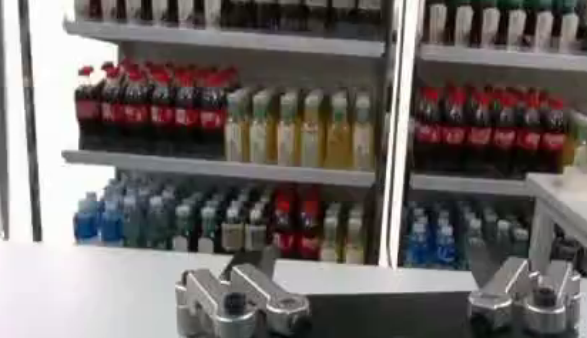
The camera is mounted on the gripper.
lens-to-point x=94, y=110 distance:
4.6ft
spatial distance point x=94, y=110 to point x=422, y=96:
3.0ft
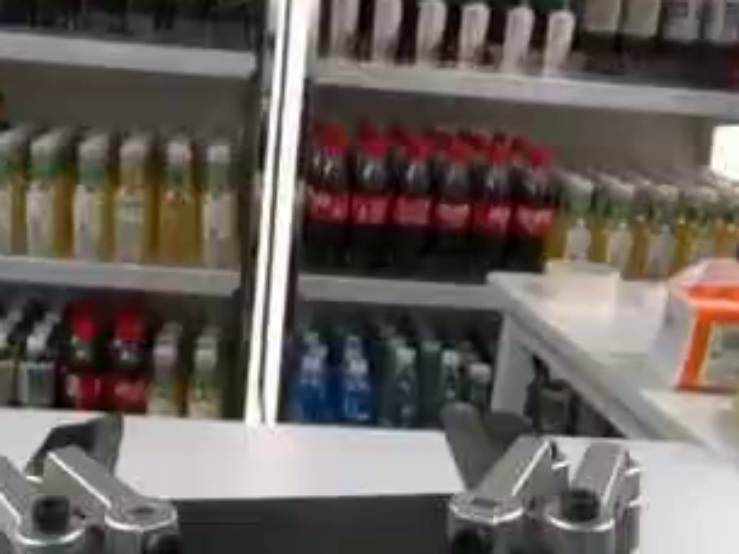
lens-to-point x=147, y=217 distance:
4.3ft
spatial distance point x=684, y=227 to point x=504, y=287:
1.5ft
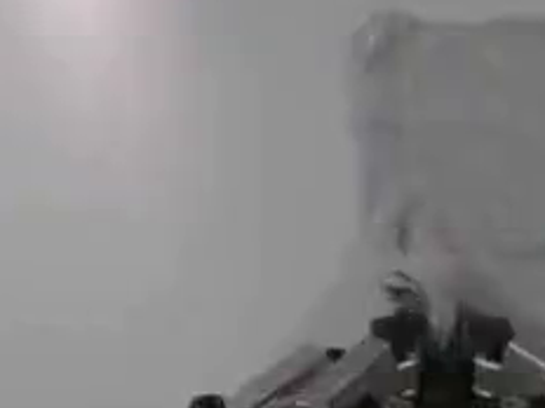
lens-to-point x=165, y=92 distance:
1.5ft
spatial distance point x=489, y=62 to point x=172, y=315:
0.8ft
